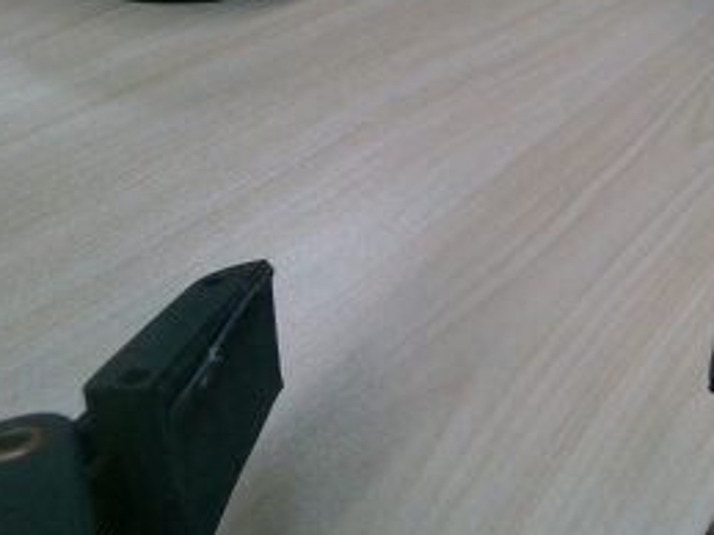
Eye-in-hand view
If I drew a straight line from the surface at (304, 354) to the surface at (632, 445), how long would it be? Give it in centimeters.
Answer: 8.8 cm
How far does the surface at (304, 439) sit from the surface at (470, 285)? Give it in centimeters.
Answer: 6.1 cm
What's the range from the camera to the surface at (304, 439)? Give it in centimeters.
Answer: 13.8 cm
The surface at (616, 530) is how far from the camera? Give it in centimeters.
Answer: 13.8 cm
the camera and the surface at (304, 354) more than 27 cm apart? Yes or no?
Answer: no
